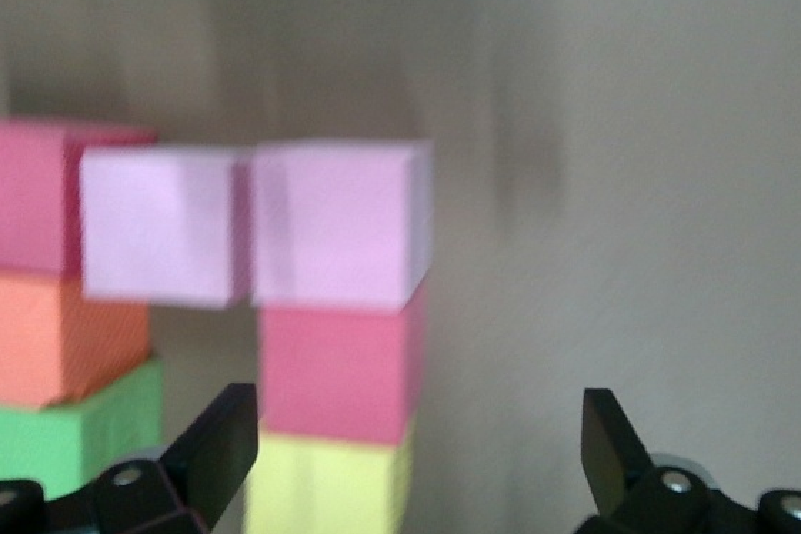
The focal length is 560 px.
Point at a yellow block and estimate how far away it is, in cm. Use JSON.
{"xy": [316, 490], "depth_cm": 22.7}
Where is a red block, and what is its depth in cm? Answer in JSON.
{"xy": [341, 369], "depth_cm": 22.0}
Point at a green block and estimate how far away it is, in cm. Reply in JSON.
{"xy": [59, 447], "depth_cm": 23.6}
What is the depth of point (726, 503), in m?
0.105
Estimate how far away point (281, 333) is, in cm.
22.1
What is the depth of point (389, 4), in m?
0.258
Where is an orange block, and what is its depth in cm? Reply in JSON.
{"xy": [62, 344], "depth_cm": 23.0}
